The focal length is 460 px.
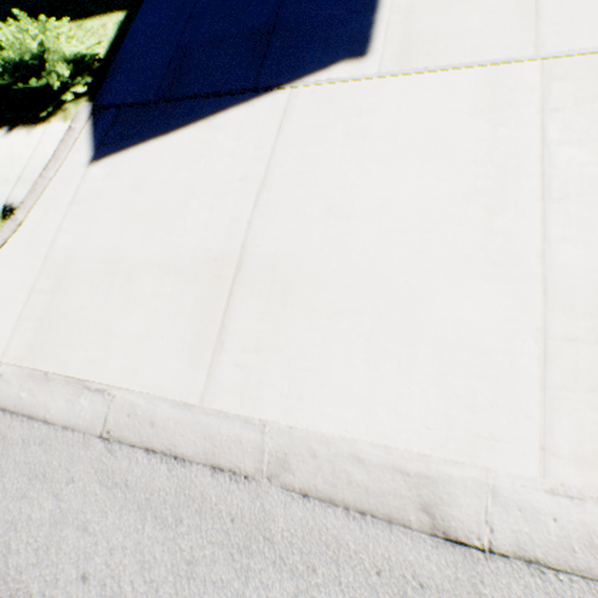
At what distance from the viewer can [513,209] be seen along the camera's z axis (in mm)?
3231

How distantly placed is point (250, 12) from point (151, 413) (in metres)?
4.63

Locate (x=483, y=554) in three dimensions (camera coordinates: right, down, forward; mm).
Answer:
(943, 1323, 2479)

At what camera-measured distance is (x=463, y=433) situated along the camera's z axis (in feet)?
8.95

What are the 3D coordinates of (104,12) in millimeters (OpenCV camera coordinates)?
(-2799, -4120, 6278)

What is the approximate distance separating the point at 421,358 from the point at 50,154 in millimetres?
4596

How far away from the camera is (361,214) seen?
353cm

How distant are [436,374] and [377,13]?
3.73 m

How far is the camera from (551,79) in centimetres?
367

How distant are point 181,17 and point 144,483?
5451 mm

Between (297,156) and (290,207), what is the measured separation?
1.88ft

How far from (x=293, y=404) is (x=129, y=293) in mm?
1795

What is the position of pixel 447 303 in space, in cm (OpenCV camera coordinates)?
(95, 2, 305)

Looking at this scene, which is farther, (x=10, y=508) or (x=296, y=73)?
(x=296, y=73)

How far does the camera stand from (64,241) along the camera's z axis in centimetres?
434

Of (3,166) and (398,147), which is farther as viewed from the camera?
(3,166)

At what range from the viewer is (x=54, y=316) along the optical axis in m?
3.98

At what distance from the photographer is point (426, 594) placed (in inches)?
97.1

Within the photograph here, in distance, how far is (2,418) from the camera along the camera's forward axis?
3670mm

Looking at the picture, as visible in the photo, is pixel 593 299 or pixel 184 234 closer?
pixel 593 299

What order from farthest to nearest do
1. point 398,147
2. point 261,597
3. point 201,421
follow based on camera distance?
point 398,147 → point 201,421 → point 261,597

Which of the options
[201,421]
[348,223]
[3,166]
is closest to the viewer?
[201,421]

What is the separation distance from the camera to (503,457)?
2629mm
